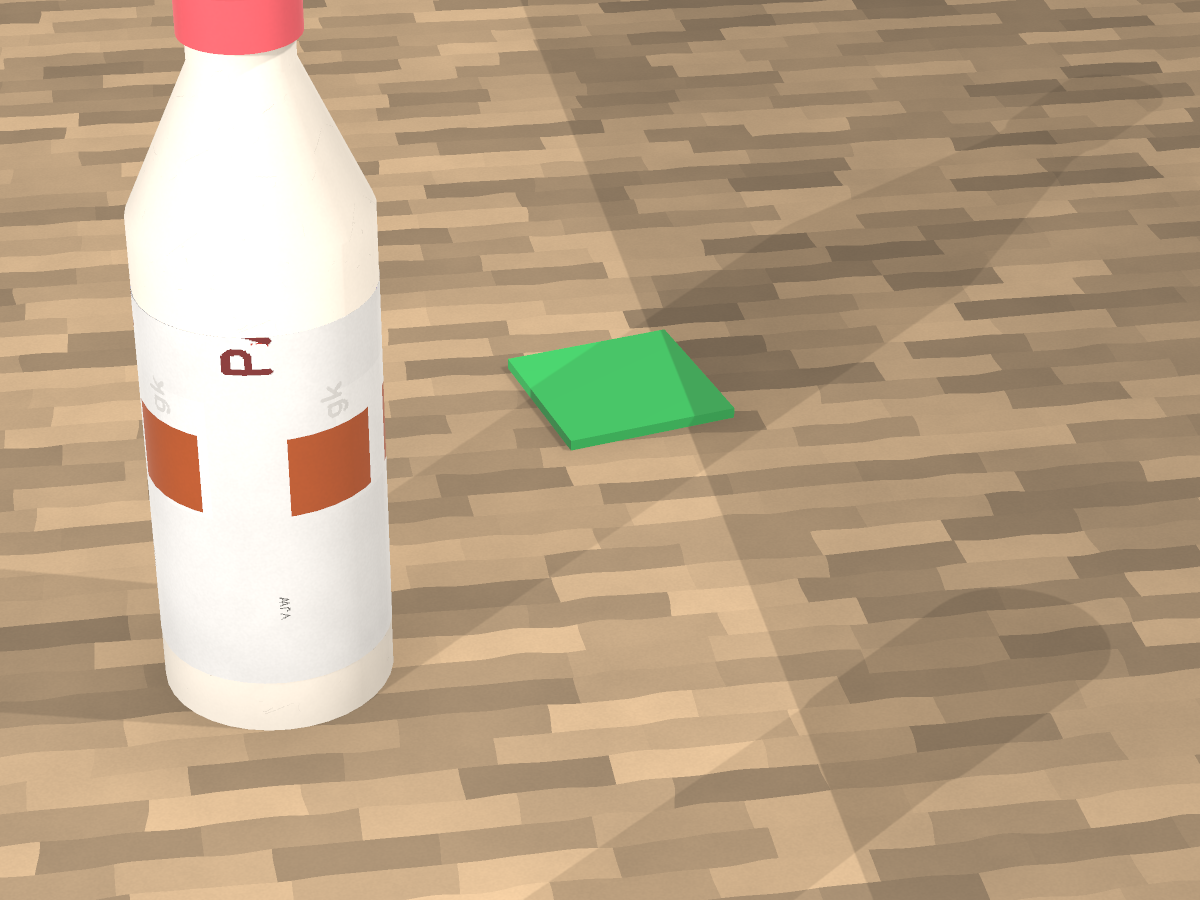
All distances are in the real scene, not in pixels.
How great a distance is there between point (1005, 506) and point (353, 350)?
0.756ft

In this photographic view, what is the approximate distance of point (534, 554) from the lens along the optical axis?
2.488ft

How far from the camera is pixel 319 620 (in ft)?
2.208

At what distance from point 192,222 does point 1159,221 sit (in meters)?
0.441

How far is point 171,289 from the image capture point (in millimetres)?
625

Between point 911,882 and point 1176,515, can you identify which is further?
point 1176,515

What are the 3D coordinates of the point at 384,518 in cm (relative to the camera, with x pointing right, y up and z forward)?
(-5.5, -1.8, 68.2)

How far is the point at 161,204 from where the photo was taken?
62.2 cm

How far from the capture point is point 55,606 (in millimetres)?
734

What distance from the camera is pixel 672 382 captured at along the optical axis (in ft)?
2.744

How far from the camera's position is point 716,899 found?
2.074 ft

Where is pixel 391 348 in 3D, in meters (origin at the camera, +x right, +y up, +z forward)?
(-0.068, 0.033, 0.860)

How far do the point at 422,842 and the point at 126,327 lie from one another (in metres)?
0.283

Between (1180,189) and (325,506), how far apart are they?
0.432 meters

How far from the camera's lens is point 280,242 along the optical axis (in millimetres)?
618

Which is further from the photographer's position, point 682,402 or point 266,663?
point 682,402

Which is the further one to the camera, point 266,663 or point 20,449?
point 20,449

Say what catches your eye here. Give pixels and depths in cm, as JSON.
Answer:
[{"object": "bottle", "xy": [261, 381], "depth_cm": 63.3}]
